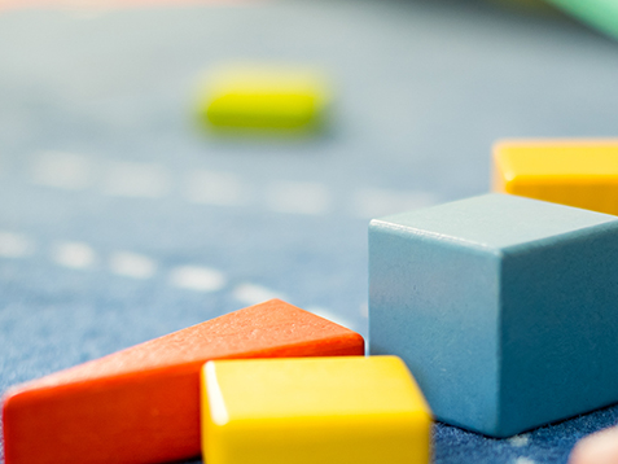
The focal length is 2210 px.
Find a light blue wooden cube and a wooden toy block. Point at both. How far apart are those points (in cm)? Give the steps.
Light blue wooden cube: at (502, 306), depth: about 38.8 cm
Wooden toy block: at (144, 395), depth: about 38.4 cm
Gap in the image plane: about 6.4 cm
Depth gap = 38.8 - 38.4 = 0.4 cm
Total distance = sqrt(gap in the image plane^2 + depth gap^2) = sqrt(6.4^2 + 0.4^2) = 6.4 cm
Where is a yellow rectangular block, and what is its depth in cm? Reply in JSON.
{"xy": [315, 437], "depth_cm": 36.3}
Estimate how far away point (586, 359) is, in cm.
41.1
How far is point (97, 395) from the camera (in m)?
0.38
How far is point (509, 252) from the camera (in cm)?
38.7
